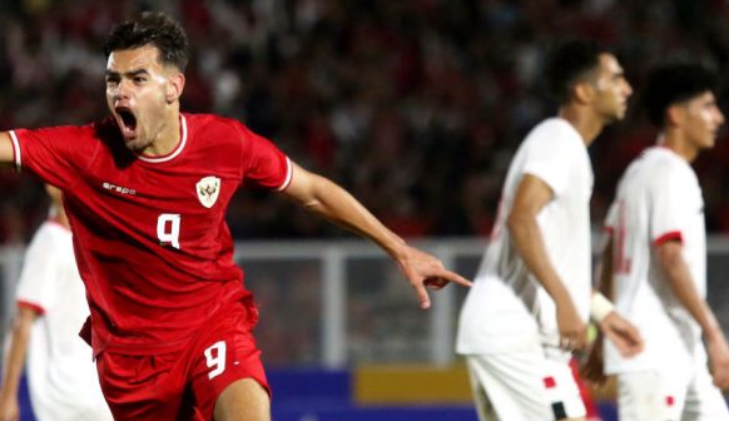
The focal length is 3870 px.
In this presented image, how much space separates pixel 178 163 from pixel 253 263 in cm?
2563

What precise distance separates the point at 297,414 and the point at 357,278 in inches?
270

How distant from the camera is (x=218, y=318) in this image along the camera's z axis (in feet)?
44.3

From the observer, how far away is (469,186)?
41774 mm

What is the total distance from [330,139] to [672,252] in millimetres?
27351

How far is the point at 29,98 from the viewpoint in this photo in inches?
1914

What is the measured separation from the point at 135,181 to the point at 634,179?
5033mm

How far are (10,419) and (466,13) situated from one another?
27938 millimetres

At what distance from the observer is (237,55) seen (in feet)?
158

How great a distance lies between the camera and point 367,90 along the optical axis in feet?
150

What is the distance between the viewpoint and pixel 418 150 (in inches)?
1705

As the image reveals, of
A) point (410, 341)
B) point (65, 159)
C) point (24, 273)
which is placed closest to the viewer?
point (65, 159)

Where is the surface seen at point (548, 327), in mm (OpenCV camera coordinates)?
(773, 494, 16335)

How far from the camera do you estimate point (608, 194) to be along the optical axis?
41.1 m

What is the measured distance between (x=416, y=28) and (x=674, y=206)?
2991 cm

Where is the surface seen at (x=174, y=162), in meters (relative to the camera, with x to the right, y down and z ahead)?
(-0.66, -0.17, 13.37)

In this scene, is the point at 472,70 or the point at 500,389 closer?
the point at 500,389

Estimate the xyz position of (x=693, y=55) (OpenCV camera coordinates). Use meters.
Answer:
(3.68, -1.73, 43.46)

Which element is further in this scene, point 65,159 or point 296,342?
point 296,342

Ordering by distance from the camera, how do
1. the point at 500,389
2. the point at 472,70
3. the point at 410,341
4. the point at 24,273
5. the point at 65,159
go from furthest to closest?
1. the point at 472,70
2. the point at 410,341
3. the point at 24,273
4. the point at 500,389
5. the point at 65,159

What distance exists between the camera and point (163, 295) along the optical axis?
44.2 feet

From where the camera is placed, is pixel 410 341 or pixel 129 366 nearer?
pixel 129 366

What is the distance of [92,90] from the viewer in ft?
159
